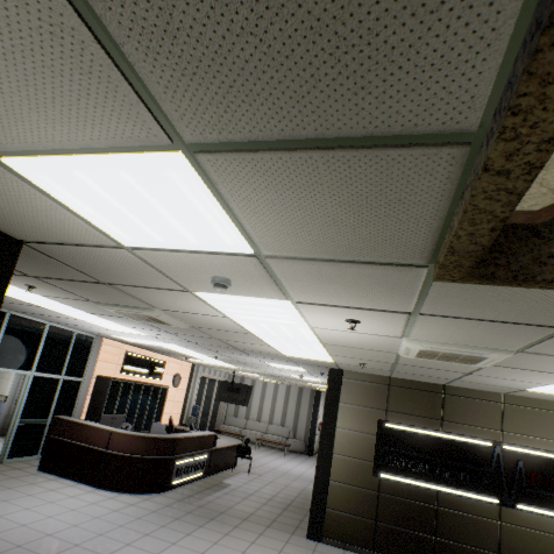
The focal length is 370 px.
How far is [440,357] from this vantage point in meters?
4.27

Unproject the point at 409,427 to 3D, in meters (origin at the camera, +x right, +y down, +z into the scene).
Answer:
(2.53, 2.91, 7.03)

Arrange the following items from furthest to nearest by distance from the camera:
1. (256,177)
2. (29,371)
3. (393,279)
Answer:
(29,371)
(393,279)
(256,177)

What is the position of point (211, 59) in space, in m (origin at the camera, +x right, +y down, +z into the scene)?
(-0.18, -0.57, 1.03)

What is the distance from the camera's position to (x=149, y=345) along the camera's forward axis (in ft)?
34.0

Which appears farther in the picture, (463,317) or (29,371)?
(29,371)

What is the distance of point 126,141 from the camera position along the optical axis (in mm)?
1433

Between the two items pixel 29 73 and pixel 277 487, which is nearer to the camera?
pixel 29 73

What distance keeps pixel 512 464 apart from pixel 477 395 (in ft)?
4.13

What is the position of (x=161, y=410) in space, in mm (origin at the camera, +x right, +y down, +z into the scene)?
(-4162, 4791, 12858)

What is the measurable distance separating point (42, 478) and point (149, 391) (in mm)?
4869

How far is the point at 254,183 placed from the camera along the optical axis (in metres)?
1.56

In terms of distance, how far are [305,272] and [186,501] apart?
292 inches

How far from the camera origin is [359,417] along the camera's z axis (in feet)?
24.1

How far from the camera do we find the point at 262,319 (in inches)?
165

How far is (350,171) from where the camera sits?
4.56 ft

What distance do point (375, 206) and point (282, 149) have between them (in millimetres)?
481

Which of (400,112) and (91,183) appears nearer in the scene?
(400,112)

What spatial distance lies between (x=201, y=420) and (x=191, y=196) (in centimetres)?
1784

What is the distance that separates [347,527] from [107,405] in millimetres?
7169

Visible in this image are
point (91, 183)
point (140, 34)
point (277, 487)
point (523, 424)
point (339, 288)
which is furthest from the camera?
point (277, 487)

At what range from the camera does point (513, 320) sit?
107 inches

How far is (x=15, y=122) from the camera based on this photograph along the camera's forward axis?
1434 millimetres
